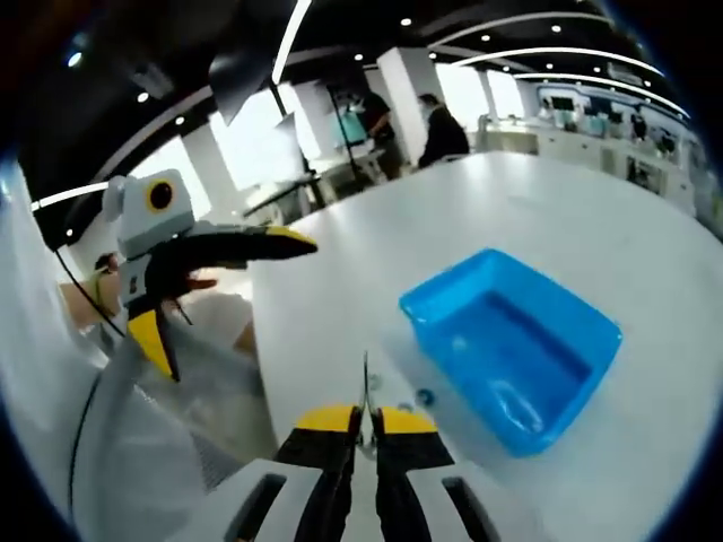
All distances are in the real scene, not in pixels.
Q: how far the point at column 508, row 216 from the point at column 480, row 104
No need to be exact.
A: 5226 mm.
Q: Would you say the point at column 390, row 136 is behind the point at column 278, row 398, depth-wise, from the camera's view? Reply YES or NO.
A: YES.
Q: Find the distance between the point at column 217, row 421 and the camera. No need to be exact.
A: 185 mm.
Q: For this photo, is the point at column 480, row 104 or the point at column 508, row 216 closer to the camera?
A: The point at column 508, row 216.
